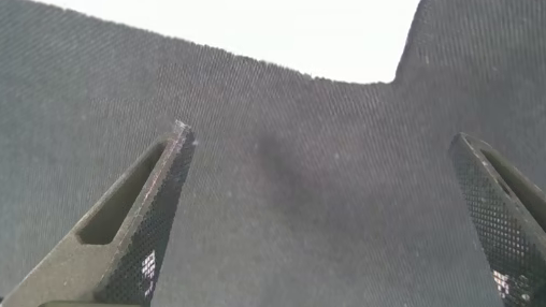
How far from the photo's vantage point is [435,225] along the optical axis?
0.19 meters

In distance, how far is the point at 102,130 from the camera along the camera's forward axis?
0.596 feet

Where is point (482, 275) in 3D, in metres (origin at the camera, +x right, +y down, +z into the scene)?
(0.123, 0.072, 0.196)

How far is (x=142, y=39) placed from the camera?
0.523ft

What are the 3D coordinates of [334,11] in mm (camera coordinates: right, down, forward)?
(26, -59, 145)

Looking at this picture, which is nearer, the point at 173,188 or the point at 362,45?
the point at 173,188

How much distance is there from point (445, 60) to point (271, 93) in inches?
3.11

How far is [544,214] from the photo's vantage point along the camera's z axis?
0.09m

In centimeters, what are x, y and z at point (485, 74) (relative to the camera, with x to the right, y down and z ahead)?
(9.5, -3.5, 15.0)

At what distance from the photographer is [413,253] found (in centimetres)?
19.5

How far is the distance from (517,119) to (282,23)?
0.12 metres

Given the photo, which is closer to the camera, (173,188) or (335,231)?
(173,188)

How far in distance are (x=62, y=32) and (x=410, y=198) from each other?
185 mm

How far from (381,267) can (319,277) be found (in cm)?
3.7

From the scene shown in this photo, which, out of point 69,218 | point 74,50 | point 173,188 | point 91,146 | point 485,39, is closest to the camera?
point 173,188

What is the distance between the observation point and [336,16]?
0.15 metres

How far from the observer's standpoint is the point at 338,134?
170 millimetres

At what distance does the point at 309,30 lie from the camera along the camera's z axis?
14.9 centimetres

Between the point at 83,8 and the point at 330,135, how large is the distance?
0.12 meters

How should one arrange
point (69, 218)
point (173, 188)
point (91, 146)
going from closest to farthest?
point (173, 188) < point (91, 146) < point (69, 218)

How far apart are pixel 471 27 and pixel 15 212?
0.26 metres

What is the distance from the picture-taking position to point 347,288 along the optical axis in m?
0.21

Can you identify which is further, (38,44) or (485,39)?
(38,44)
